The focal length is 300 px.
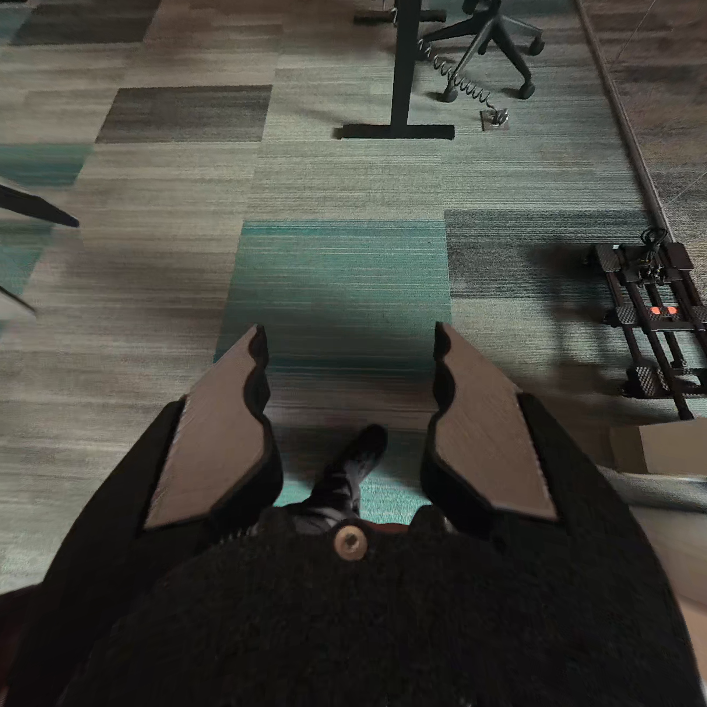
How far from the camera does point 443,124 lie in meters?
1.519

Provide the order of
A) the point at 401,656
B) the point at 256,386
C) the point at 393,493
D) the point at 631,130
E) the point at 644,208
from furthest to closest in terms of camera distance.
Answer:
the point at 631,130
the point at 644,208
the point at 393,493
the point at 256,386
the point at 401,656

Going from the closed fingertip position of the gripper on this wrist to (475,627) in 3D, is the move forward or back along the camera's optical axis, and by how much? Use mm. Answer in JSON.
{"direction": "back", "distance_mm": 110}

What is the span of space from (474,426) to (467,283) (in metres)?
1.251

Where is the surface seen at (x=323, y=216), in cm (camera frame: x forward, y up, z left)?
(136.2, 62.8, 13.9)

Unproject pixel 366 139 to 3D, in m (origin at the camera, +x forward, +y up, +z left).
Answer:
(1.513, 1.090, -0.065)

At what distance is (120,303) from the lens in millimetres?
1253

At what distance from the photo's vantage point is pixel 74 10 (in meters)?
2.049

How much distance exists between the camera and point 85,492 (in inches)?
39.67

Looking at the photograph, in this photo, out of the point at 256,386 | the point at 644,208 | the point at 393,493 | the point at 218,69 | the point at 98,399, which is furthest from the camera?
the point at 218,69

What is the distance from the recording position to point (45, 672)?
4.1 cm

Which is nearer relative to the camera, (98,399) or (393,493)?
(393,493)

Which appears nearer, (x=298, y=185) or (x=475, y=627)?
(x=475, y=627)

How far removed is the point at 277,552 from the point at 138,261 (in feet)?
5.395

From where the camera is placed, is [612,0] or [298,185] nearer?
[298,185]

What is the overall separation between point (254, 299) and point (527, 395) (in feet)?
4.118

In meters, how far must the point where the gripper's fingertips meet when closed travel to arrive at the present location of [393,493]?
0.949

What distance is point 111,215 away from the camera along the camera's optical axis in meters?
1.418

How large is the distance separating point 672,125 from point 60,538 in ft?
10.081

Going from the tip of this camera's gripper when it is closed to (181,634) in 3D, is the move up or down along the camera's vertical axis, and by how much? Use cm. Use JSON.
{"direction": "down", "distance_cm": 5.3}

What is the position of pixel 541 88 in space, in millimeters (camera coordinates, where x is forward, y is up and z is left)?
(1581, 1414, -1000)

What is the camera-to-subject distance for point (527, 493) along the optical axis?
64mm

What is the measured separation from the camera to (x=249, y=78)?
171.7 centimetres

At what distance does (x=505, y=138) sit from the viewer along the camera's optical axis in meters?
1.472

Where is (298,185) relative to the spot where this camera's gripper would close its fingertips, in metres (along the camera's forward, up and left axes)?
(1.279, 0.797, 0.264)

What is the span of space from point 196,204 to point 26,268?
2.608 feet

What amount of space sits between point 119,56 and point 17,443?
7.593ft
